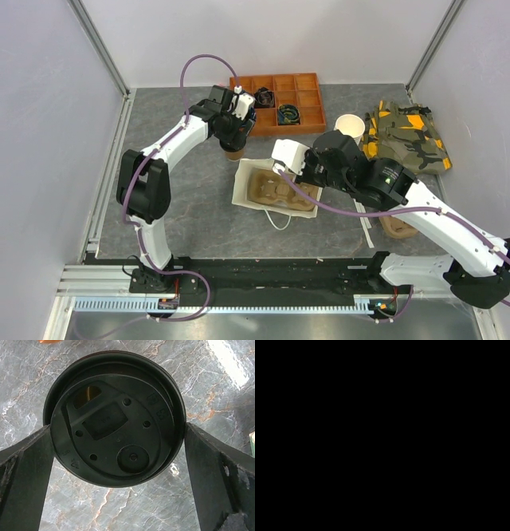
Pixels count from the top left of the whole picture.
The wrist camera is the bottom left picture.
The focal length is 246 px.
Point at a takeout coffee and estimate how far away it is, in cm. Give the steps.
Pixel: (114, 414)
Endpoints: (93, 354), (138, 483)
Apparent size = sqrt((138 - 93)**2 + (483 - 354)**2) = 137 px
Actual size ~ 8.3 cm
Depth = focal length * actual size / apparent size = 246 * 8.3 / 137 = 14.9 cm
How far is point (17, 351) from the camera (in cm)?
23.6
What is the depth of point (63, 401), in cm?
13.7
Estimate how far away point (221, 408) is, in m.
0.240
